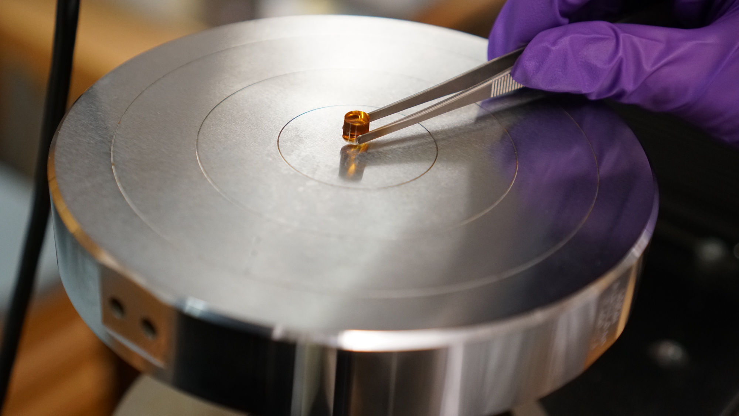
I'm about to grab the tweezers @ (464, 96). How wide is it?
About 9 millimetres.
